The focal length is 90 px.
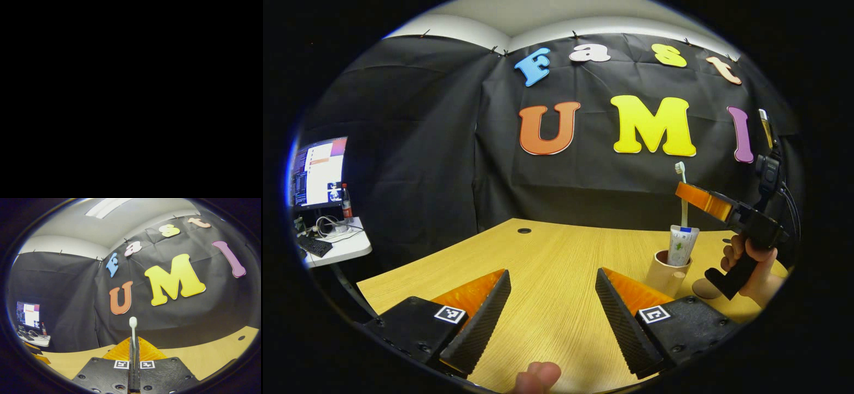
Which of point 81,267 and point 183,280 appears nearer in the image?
point 183,280

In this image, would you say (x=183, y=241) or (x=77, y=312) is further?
(x=77, y=312)

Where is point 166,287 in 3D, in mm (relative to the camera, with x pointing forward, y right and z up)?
(507, 221, 60)

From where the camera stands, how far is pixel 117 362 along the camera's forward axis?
0.197 ft

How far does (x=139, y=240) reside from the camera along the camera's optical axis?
0.81 m

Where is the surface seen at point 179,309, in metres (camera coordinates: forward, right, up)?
(0.414, 0.268, -0.086)

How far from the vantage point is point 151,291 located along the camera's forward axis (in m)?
0.58

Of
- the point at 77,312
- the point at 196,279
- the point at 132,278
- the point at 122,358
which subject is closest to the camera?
the point at 122,358

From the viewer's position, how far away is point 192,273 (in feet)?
1.30

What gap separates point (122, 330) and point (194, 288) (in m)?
0.61

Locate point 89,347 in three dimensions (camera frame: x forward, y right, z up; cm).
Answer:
(73.0, -47.7, -63.9)

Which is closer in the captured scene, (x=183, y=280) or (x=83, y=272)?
(x=183, y=280)

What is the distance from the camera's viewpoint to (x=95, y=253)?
166.1cm

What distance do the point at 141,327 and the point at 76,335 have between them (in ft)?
2.42

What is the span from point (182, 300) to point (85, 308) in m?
1.05

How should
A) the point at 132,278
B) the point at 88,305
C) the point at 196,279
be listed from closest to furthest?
the point at 196,279 → the point at 132,278 → the point at 88,305

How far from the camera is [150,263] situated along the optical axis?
648 mm

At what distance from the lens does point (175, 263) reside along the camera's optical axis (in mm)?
488

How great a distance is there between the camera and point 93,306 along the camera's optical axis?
1111 mm

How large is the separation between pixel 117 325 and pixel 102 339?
0.37m

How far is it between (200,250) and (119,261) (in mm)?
870

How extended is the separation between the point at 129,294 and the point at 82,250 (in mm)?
1726

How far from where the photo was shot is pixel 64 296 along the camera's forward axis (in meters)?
0.94
